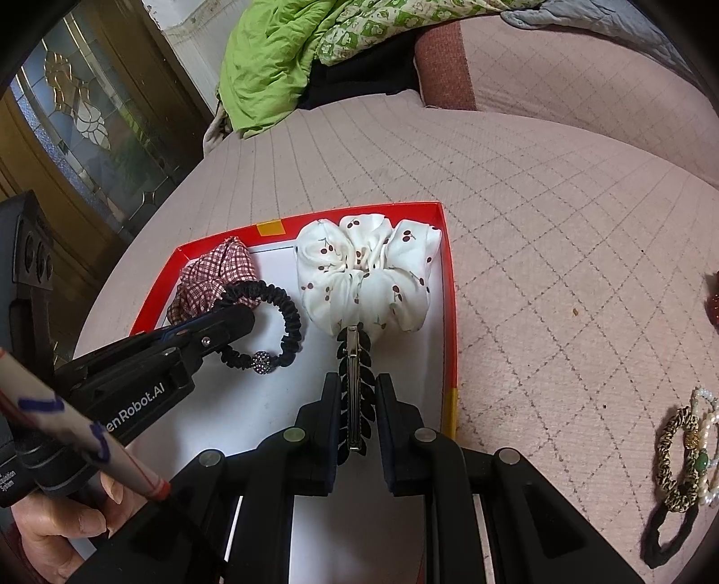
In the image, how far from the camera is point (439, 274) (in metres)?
0.171

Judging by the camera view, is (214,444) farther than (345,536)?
Yes

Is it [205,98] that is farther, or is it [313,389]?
[205,98]

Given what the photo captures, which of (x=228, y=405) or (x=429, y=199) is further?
(x=429, y=199)

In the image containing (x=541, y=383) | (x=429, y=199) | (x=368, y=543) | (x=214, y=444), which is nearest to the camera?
(x=368, y=543)

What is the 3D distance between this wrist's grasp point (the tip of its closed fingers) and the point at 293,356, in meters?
0.048

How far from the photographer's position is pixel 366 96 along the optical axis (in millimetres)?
403

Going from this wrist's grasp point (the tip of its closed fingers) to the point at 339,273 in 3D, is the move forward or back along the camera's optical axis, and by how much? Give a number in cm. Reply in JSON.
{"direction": "forward", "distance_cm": 2.6}

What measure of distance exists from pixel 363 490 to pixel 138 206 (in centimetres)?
104.2

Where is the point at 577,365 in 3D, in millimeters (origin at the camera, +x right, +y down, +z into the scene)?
(123, 30, 114)

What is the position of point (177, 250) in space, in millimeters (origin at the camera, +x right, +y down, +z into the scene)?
(-188, -64, 244)

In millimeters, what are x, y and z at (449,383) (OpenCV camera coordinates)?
(40, 31, 110)

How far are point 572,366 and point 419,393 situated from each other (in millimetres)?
90

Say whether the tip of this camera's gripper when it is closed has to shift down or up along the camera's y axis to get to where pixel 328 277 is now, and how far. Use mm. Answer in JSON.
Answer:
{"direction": "up", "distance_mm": 56}

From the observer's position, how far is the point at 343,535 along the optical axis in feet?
0.332

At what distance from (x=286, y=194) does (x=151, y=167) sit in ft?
2.732

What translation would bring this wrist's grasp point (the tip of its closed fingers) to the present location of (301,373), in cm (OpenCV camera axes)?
(-3.2, 0.0, 2.4)

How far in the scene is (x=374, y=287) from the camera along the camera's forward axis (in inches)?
5.33

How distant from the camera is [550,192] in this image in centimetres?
18.2

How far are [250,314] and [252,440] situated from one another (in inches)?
2.93

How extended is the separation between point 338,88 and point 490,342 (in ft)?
1.790

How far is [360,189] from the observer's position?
0.251 meters

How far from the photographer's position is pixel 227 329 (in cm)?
13.5

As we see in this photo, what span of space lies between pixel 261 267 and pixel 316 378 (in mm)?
112

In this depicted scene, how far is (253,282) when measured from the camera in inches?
6.03

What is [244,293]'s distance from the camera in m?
0.152

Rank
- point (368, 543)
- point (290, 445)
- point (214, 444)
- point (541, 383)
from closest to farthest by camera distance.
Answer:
1. point (290, 445)
2. point (368, 543)
3. point (541, 383)
4. point (214, 444)
